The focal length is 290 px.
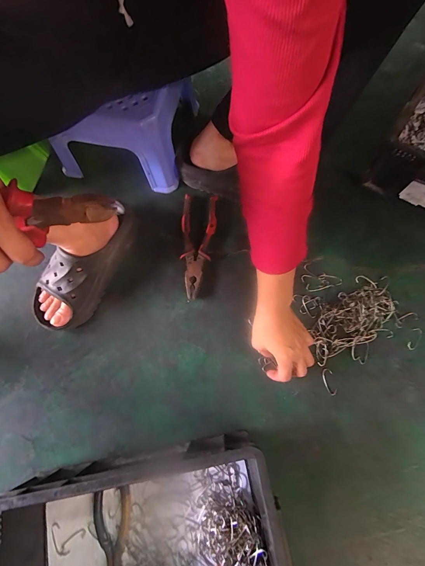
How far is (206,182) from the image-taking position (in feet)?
1.77

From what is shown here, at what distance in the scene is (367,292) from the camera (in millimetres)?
499

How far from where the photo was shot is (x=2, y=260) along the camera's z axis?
0.23 m

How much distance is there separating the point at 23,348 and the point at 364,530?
60.5cm

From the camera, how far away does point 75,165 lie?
553 millimetres

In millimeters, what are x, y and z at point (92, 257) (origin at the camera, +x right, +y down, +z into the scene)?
(-190, -40, 457)

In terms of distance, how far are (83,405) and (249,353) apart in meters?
0.29

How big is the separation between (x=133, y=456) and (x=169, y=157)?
496 mm

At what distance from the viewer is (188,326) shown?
1.642 ft

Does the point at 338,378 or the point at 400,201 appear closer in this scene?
the point at 338,378

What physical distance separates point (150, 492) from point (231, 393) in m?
0.18

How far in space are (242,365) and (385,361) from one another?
0.23 metres

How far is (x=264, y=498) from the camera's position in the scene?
12.93 inches

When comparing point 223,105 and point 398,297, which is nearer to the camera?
point 223,105

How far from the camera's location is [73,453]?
45.2cm

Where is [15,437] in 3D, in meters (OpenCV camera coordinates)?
(-0.312, 0.244, 0.458)

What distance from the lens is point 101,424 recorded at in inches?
18.40

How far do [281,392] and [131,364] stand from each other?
0.25m

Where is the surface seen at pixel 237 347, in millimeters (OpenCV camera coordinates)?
(42, 107, 483)

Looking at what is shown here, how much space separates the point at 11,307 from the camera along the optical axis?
0.52m

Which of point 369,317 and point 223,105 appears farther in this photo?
point 369,317
